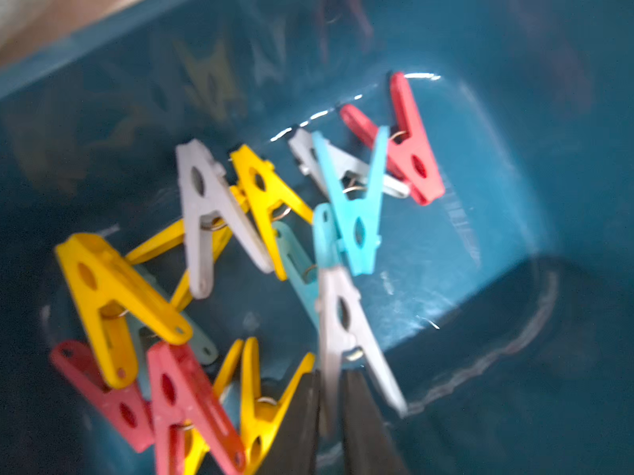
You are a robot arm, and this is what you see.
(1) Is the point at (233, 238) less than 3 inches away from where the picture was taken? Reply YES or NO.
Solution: NO
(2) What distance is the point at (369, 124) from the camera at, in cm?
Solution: 11.7 centimetres
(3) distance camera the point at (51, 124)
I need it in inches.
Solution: 2.9 inches
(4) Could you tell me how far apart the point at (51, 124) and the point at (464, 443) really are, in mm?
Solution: 169 millimetres
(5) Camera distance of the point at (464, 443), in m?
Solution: 0.103 metres
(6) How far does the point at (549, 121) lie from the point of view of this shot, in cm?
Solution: 10.3 centimetres
